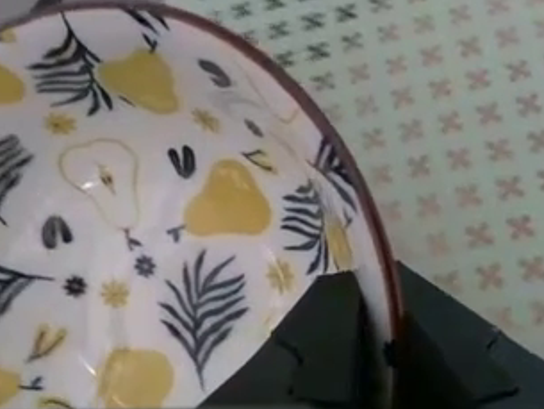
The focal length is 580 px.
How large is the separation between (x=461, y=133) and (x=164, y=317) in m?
0.094

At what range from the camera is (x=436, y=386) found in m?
0.070

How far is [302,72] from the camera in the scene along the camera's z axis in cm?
17.8

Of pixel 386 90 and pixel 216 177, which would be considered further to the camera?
pixel 386 90

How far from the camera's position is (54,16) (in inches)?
5.19

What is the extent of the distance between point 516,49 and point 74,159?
127 mm

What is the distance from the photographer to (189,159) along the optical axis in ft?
0.470

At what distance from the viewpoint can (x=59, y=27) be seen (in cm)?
13.3

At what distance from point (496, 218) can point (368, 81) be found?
0.055 metres

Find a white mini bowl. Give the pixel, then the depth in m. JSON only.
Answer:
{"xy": [90, 231], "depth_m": 0.157}

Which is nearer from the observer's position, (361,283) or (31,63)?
(361,283)

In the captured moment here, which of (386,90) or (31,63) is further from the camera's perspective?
(386,90)

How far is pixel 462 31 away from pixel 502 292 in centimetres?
7.7

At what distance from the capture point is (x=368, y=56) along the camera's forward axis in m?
0.174

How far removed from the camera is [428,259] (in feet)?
0.500

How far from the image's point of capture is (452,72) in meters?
0.165

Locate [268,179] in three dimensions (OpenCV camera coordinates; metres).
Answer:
(-0.001, -0.006, 0.134)

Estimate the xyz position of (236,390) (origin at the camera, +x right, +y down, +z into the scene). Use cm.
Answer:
(-0.4, 2.0, 6.3)
